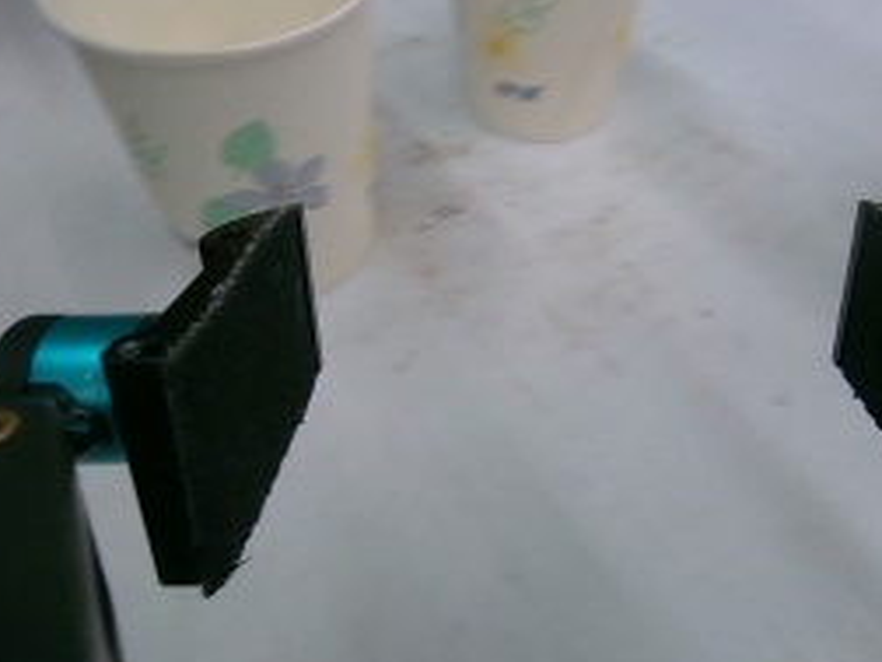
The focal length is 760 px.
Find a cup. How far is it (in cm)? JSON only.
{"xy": [204, 5], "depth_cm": 19.1}
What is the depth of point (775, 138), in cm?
26.7
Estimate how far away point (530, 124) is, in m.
0.253
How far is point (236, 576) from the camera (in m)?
0.154
